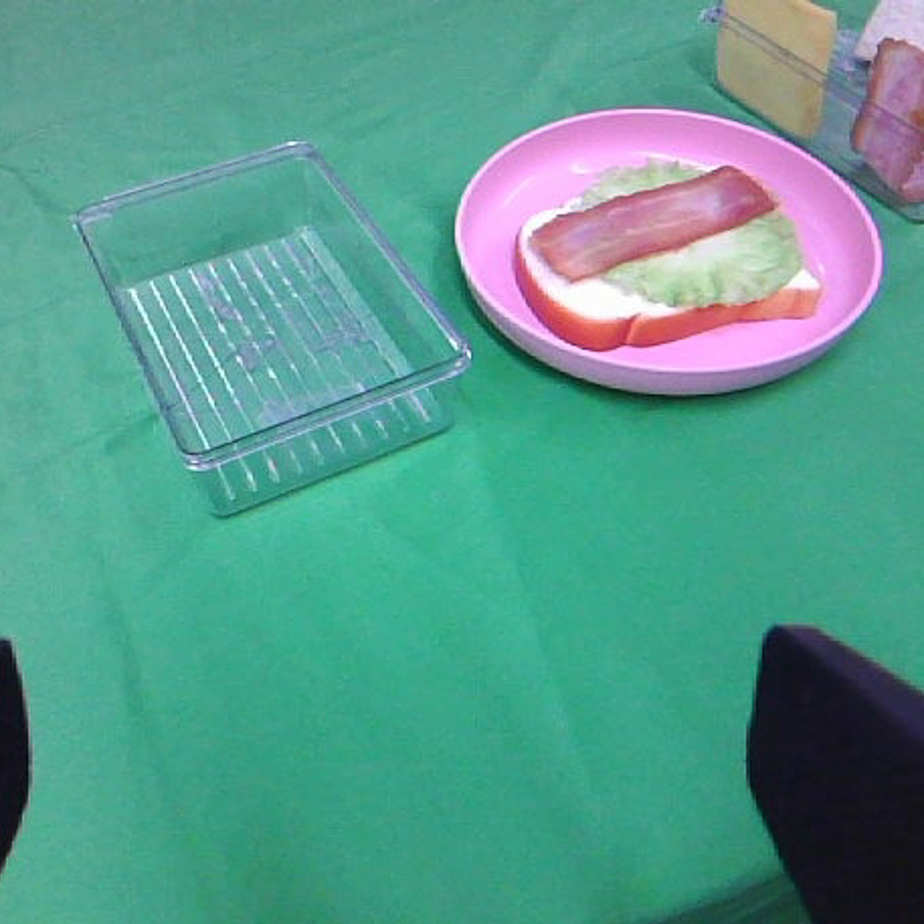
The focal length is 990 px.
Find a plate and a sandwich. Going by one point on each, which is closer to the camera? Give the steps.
Plate: at (548, 162), depth ≈ 57.3 cm
Sandwich: at (670, 251), depth ≈ 50.2 cm
Compare the depths: 50.2 < 57.3
Closer: sandwich
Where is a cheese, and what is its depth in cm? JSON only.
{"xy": [779, 75], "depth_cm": 59.3}
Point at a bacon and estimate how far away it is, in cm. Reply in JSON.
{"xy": [581, 243], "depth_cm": 50.3}
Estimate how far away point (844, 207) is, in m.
0.523
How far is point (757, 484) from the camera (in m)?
0.442
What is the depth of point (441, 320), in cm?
44.5
